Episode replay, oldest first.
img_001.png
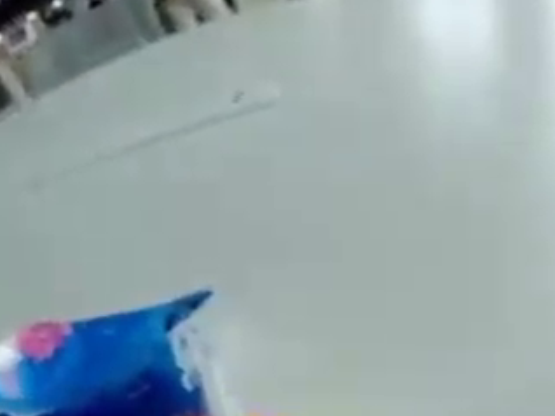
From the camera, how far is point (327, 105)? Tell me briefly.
Measured from the camera, point (327, 105) is 32.5 cm away.
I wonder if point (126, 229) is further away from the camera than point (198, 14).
Nope
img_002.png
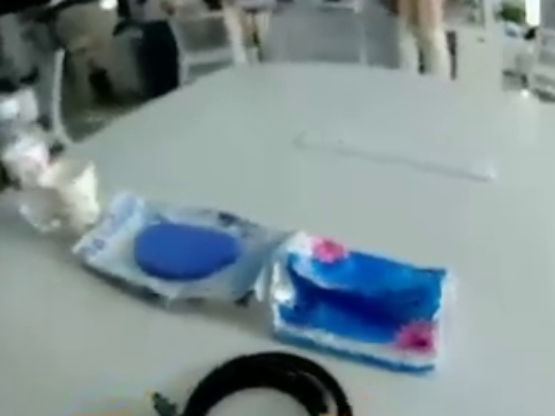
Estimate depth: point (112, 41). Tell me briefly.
The depth of point (112, 41) is 363.3 cm.
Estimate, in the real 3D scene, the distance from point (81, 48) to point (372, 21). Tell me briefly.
The 3D distance between point (81, 48) and point (372, 21) comes to 381.4 cm.
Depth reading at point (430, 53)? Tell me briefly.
The depth of point (430, 53) is 245.0 cm.
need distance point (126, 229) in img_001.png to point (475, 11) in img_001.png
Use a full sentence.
In the real scene, point (126, 229) in img_001.png and point (475, 11) in img_001.png are separated by 66.0 cm, point to point.
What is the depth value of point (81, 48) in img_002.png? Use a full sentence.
The camera is separated from point (81, 48) in img_002.png by 361.5 cm.
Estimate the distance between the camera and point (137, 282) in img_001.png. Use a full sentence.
The estimated depth of point (137, 282) in img_001.png from the camera is 21.0 cm.
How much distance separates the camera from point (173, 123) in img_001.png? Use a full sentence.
The photo places point (173, 123) in img_001.png at a depth of 37.6 cm.
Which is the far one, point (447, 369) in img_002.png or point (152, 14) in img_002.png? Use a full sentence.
From the camera's viewpoint, the farther of point (447, 369) in img_002.png and point (152, 14) in img_002.png is point (152, 14) in img_002.png.
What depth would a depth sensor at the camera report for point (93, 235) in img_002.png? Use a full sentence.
Measured from the camera, point (93, 235) in img_002.png is 35.6 cm away.
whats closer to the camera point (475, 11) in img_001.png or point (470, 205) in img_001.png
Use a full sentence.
In the depth comparison of point (475, 11) in img_001.png and point (470, 205) in img_001.png, the closer one is point (470, 205) in img_001.png.
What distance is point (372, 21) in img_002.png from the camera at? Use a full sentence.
The distance from the camera to point (372, 21) in img_002.png is 106.1 cm.
